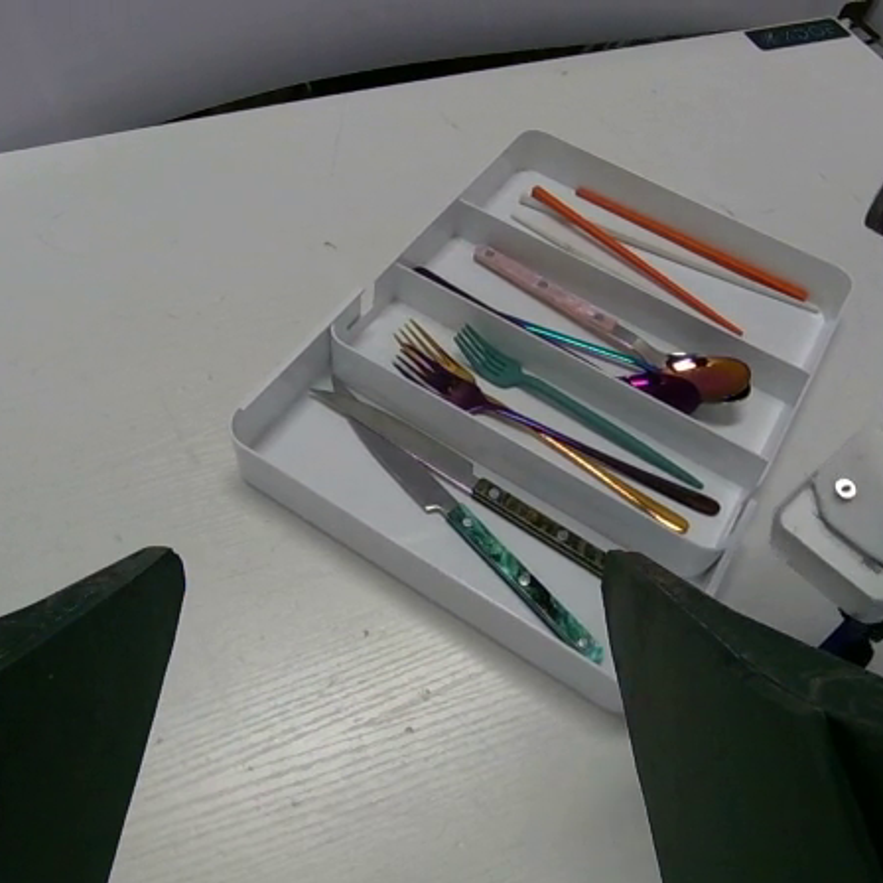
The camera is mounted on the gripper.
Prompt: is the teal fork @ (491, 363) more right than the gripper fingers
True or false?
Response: true

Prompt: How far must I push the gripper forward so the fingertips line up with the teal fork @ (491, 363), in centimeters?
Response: 30cm

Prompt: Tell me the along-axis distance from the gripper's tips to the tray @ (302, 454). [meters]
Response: 0.23m

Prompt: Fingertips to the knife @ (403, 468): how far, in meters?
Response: 0.32m

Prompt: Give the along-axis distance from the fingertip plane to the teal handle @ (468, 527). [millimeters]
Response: 179mm

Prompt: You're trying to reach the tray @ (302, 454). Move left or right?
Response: left

